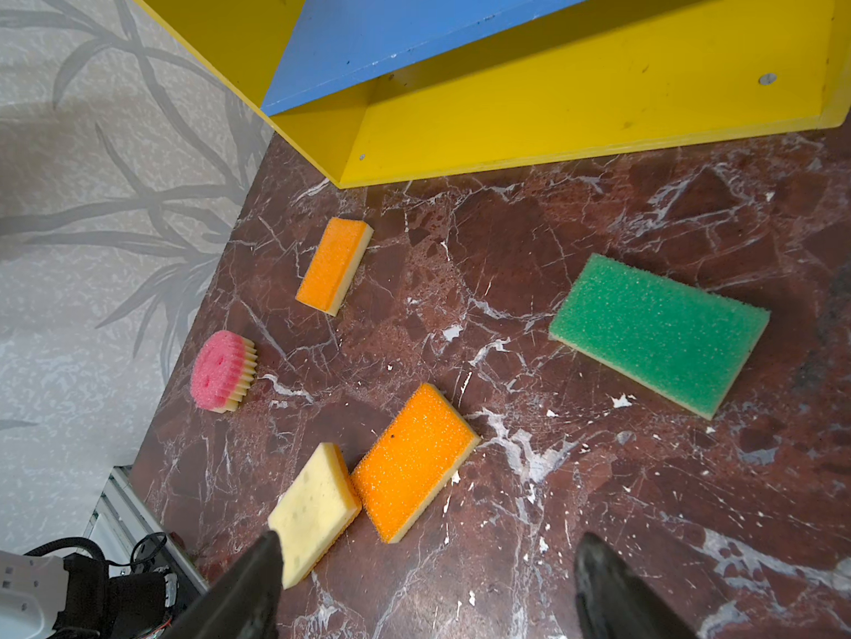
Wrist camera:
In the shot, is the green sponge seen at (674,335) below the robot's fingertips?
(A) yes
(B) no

B

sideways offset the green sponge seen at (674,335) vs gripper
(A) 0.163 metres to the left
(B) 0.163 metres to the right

B

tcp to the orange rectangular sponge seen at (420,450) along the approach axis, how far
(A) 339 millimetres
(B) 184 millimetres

B

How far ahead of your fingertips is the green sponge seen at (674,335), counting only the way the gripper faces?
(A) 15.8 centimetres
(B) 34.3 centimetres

A

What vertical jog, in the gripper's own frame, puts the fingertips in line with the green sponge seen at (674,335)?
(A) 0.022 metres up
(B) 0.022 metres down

B

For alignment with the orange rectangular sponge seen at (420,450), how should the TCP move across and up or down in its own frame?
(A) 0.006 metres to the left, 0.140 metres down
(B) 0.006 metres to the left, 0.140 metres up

A

